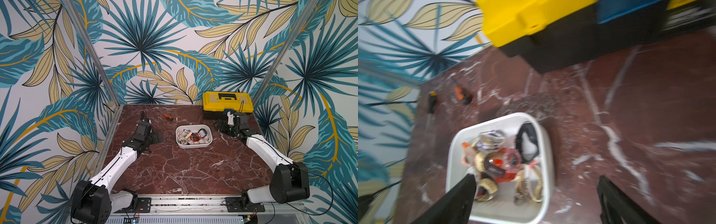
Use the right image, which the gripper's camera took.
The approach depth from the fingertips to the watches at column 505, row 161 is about 10.9 cm.
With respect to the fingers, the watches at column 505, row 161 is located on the left.
